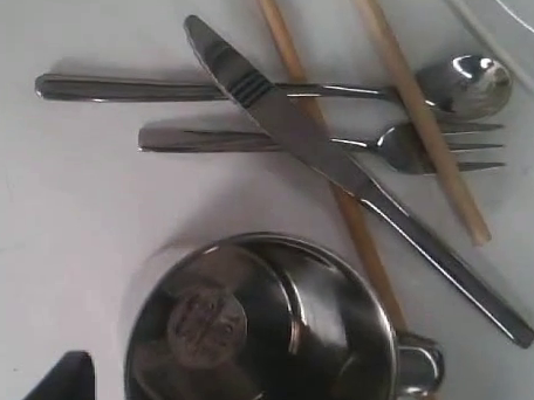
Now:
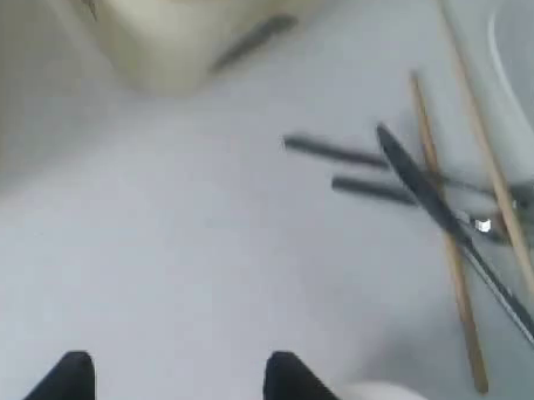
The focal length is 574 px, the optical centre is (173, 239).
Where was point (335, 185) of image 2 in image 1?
[147, 142]
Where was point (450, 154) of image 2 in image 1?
[318, 46]
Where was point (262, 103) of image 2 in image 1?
out of view
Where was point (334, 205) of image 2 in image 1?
[151, 179]
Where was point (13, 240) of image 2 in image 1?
out of view
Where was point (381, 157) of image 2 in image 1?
[206, 76]
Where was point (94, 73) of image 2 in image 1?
out of view
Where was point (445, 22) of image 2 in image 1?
out of view
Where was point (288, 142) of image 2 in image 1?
[50, 89]
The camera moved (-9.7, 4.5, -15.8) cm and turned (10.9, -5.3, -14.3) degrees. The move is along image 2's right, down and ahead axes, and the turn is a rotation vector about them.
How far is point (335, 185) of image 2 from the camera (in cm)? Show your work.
In image 1: (147, 142)
Lens distortion: small
Corrected for the turn = (147, 142) rotated by (-10.9, 5.3, 14.3) degrees = (211, 254)
Parallax in x = 211 − 335 = -124 px
Pixels from centre = 211 − 173 = 38 px
Depth = (focal length × move right − pixels from centre × move ahead) ÷ parallax = (574 × (-9.7) − 38 × (-15.8)) ÷ (-124) = (-5567.8 − (-600.4)) ÷ (-124) = -4967.4 ÷ (-124) = 40.1 cm
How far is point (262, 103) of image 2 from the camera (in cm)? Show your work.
In image 1: out of view, so can't triangulate
Estimated depth ≈ 40.5 cm
